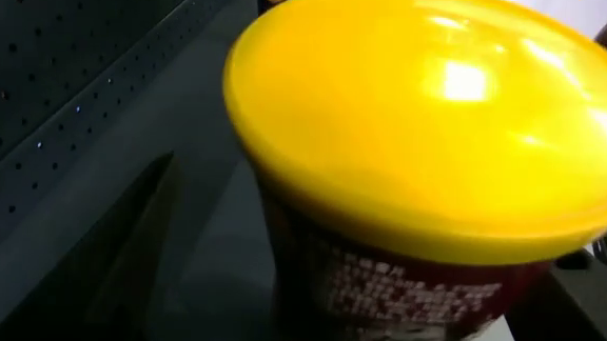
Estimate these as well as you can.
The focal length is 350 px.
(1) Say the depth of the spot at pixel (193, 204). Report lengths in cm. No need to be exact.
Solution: 30 cm
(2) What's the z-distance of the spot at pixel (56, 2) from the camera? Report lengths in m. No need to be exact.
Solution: 0.29 m
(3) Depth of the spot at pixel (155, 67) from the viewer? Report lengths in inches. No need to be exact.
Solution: 17 in
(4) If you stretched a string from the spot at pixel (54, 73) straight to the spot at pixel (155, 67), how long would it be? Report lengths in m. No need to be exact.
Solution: 0.15 m
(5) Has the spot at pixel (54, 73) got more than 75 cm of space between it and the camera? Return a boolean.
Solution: false
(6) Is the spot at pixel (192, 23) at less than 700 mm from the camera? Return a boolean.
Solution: true
